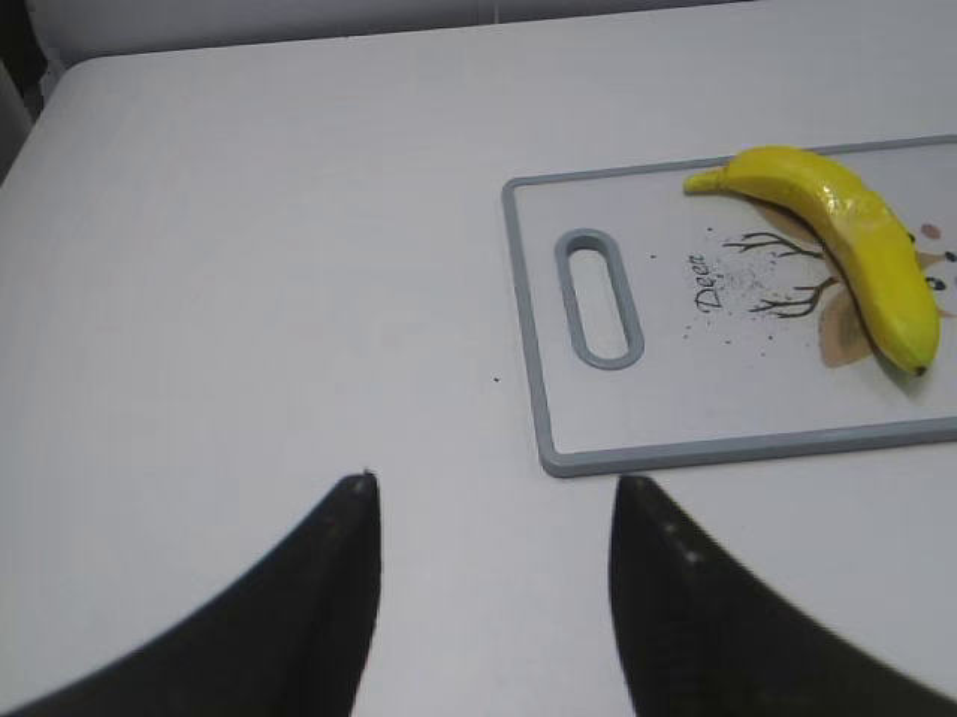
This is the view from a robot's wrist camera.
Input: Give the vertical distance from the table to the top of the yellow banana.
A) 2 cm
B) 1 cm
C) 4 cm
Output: C
